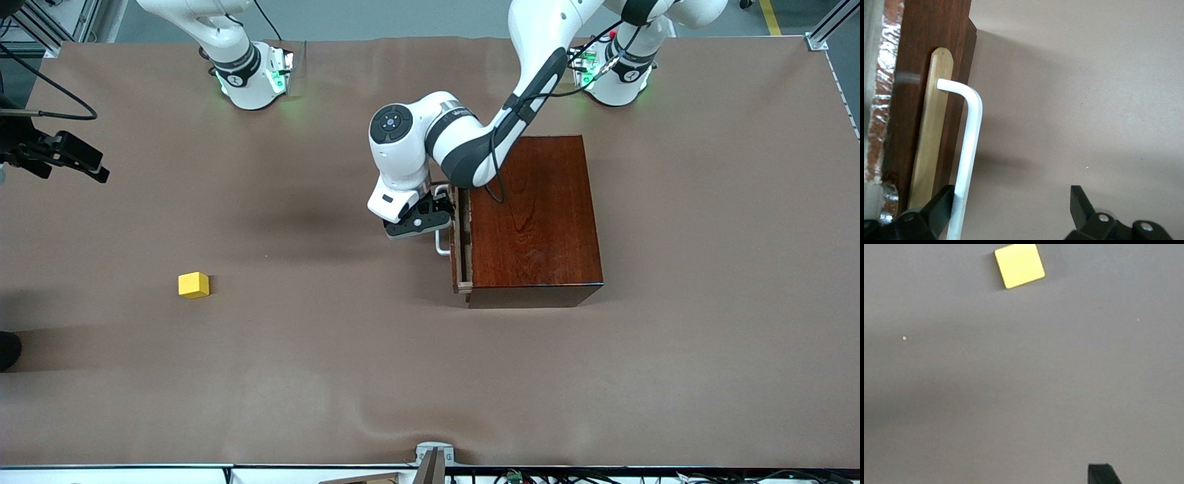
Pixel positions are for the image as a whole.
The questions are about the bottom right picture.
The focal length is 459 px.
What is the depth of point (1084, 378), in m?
0.612
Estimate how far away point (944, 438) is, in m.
0.628
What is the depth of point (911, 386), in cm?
62.0
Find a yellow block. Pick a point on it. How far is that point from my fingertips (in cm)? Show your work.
Where the fingertips would meet: pixel (953, 474), depth ≈ 16.4 cm
Yellow block: pixel (1020, 264), depth ≈ 55.2 cm
Ahead = object depth − fingertip depth = 55.2 − 16.4 = 38.8 cm
Right of the fingertips ≈ 5.5 cm
Down from the fingertips ≈ -11.1 cm
Distance = √(ahead² + right² + down²) = √(38.8² + 5.5² + (-11.1)²) = 40.7 cm
